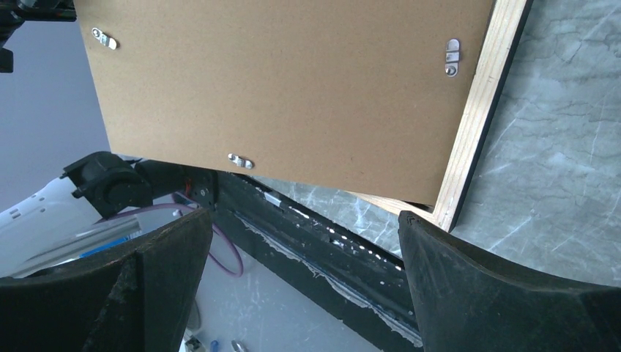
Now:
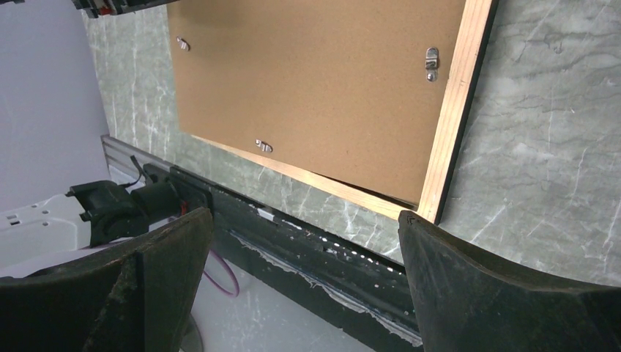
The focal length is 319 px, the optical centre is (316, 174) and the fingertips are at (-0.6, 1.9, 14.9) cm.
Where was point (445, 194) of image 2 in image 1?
[463, 199]
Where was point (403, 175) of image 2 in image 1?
[418, 177]
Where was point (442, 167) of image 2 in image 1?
[462, 171]
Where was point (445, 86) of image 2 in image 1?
[470, 83]
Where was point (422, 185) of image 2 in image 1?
[439, 188]
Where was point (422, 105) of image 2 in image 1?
[440, 102]
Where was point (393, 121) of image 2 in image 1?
[407, 121]
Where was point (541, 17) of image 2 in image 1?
[604, 14]
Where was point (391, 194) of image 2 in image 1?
[403, 197]
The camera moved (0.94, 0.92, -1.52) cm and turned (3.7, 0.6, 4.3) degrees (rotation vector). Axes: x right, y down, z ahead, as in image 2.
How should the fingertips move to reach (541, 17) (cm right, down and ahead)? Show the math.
Same point in image 1: (604, 14)
Lens distortion: small
Without the rotation = (604, 14) rotated by (-3.7, -0.6, -4.3) degrees = (578, 20)
Parallax in x = 578 - 541 = 37 px
Pixels from centre = 578 - 316 = 262 px
Depth = (focal length * move right - pixels from centre * move ahead) / parallax = (319 * 0.94 - 262 * (-1.52)) / 37 = (299.86 - (-398.24)) / 37 = 698.1 / 37 = 18.9 cm
Right of the camera ~ 13.6 cm
Down from the camera ~ -9.4 cm
From the fingertips = (right, down, depth) - fingertips = (13.6, -9.4, 18.9) - (-0.6, 1.9, 14.9) = (14.2, -11.3, 4.0) cm
Between the fingers? no
